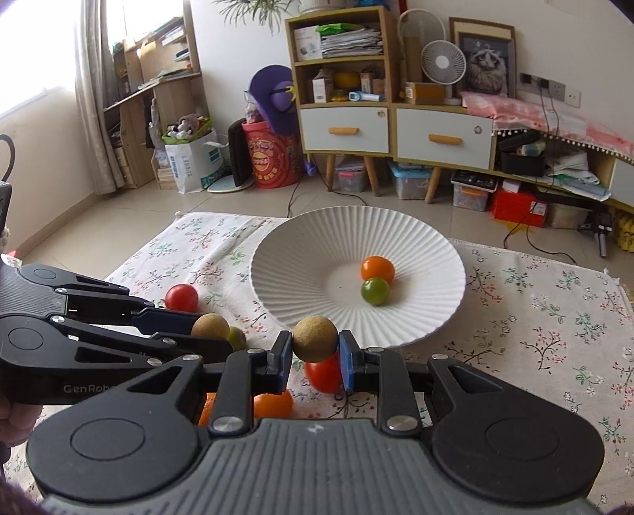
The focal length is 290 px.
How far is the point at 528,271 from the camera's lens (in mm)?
288

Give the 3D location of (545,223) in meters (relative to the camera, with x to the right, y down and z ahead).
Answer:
(0.920, -0.185, 0.901)

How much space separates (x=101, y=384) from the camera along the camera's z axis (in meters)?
0.09

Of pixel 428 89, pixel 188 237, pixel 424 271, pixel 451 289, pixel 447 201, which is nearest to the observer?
pixel 451 289

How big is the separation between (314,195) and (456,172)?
0.62 meters

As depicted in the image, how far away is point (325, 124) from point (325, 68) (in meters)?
0.26

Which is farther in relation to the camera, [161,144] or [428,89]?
[161,144]

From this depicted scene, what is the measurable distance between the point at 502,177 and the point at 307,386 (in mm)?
1103

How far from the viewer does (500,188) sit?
92.7 centimetres

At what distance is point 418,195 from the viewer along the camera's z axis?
113.5 centimetres

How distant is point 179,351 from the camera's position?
136mm

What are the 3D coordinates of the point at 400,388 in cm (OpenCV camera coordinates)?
(2.3, 3.1, 7.1)

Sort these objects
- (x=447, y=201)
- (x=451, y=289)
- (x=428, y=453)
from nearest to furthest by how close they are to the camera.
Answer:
(x=428, y=453), (x=451, y=289), (x=447, y=201)

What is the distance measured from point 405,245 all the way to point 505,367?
6.75 inches

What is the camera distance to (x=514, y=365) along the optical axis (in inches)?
8.02

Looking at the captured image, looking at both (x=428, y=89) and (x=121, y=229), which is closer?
(x=428, y=89)

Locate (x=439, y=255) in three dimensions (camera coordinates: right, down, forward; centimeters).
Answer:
(13.0, -1.4, 28.9)

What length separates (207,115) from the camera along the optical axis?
5.150 feet

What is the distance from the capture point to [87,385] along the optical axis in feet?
0.26

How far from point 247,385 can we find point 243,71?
5.407 feet

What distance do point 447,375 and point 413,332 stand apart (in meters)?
0.14

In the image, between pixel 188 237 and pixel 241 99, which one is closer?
pixel 188 237

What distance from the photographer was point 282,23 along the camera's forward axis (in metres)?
1.00
